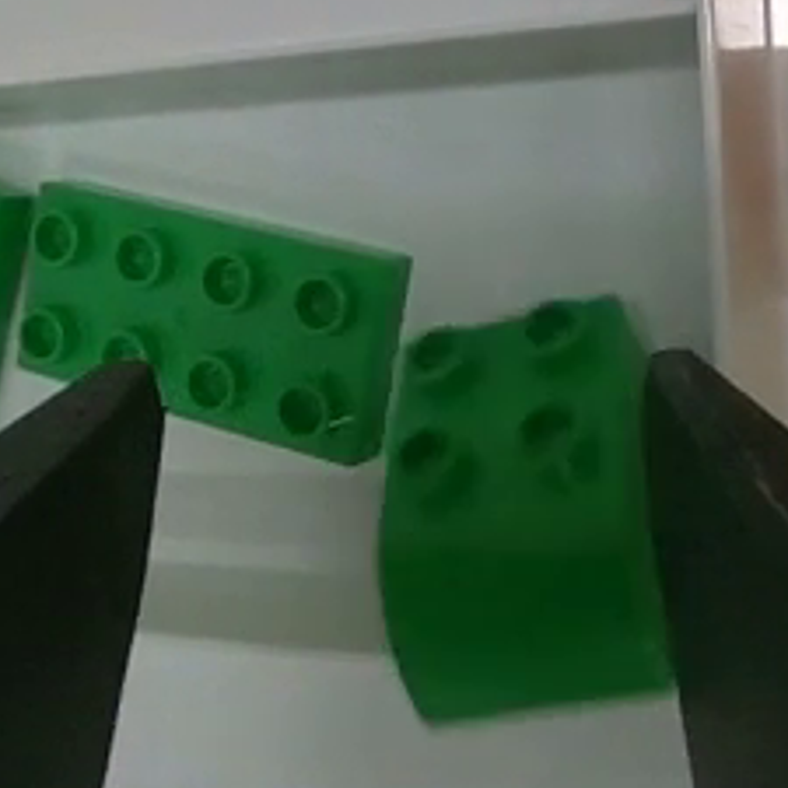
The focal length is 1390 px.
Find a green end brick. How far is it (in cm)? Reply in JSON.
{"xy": [267, 327], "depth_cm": 20.8}
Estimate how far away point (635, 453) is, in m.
0.163
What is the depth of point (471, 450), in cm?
17.0
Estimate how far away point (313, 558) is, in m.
0.217
